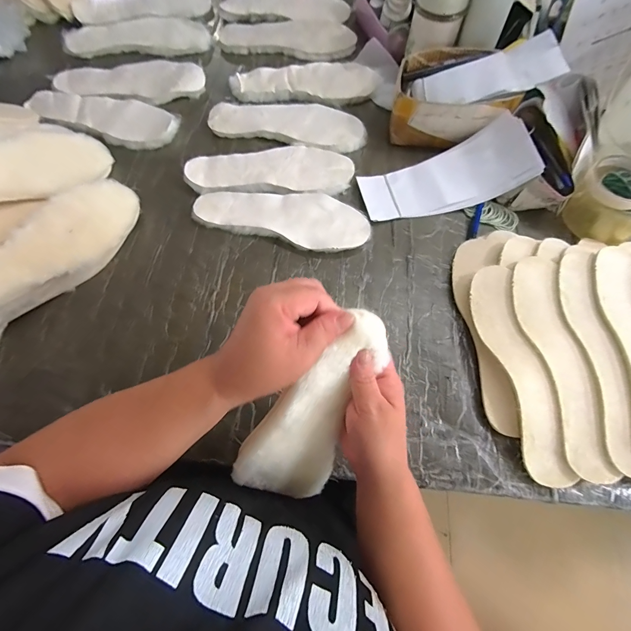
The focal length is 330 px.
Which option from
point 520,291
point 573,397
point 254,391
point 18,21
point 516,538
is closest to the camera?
point 254,391

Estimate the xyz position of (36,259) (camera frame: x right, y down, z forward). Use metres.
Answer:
(-0.354, -0.071, 0.419)

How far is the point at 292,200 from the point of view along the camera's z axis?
0.528 metres

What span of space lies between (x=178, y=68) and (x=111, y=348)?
1.813 feet

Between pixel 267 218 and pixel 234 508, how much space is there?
396mm

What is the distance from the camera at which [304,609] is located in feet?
0.699

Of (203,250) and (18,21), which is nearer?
(203,250)

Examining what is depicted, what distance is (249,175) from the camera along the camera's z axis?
1.782 ft

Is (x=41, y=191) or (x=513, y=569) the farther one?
(x=513, y=569)

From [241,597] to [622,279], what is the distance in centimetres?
52.6

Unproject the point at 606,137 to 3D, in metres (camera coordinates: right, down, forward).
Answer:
(0.445, -0.272, 0.505)

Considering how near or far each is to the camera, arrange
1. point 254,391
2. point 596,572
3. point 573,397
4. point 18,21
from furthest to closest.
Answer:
point 596,572, point 18,21, point 573,397, point 254,391

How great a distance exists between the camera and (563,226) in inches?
20.47

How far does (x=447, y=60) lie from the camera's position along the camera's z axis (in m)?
0.546

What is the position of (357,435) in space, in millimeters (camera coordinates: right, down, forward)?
(37, 105, 289)

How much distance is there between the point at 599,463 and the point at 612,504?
6.0 centimetres

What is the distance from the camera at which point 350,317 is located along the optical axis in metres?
0.263

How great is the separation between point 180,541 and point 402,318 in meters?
0.357

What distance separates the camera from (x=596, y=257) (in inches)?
17.06

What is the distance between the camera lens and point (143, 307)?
47.3 cm

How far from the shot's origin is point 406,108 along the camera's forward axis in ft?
1.729

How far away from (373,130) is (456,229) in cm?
24.3

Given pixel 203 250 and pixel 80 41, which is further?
pixel 80 41
